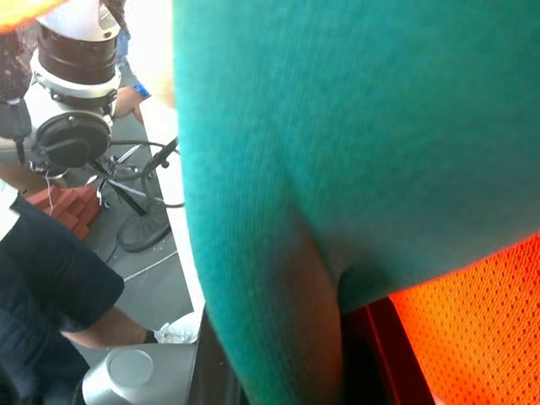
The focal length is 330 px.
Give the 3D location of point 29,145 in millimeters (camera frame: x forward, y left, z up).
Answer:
(280, 201, 48)

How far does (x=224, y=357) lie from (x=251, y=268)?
1.8 cm

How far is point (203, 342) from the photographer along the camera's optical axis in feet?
0.20

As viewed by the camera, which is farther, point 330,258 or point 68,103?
point 68,103

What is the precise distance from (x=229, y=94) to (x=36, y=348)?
66.9 cm

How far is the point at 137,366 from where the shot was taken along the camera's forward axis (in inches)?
15.15

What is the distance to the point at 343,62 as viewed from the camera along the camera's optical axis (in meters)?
0.05

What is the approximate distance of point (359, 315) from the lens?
6.5cm

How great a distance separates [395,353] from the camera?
6.0 centimetres

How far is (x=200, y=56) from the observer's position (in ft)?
0.15

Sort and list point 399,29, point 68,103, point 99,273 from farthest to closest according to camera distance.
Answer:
1. point 99,273
2. point 68,103
3. point 399,29

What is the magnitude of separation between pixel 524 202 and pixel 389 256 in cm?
2.6

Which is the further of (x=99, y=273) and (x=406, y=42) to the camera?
(x=99, y=273)

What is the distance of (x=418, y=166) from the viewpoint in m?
0.05

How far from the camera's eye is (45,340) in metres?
0.56

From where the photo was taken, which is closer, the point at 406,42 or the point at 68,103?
the point at 406,42

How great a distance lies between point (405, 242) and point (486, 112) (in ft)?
0.08

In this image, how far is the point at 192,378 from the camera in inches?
2.30

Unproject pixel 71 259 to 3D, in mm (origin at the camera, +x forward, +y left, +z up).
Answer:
(698, 411, -121)

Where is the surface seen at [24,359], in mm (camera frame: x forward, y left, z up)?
(522, 382, -249)

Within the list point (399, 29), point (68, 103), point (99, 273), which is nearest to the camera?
point (399, 29)

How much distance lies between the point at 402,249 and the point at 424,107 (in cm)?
2.6
